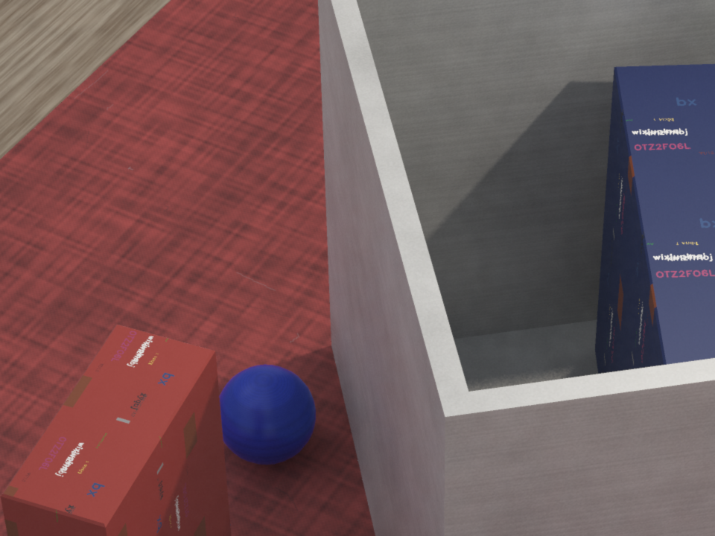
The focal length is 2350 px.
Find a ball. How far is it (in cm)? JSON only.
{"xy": [267, 414], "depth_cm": 98.4}
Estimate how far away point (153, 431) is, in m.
0.788
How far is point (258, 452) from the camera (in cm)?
99.1
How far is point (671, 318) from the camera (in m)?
0.838
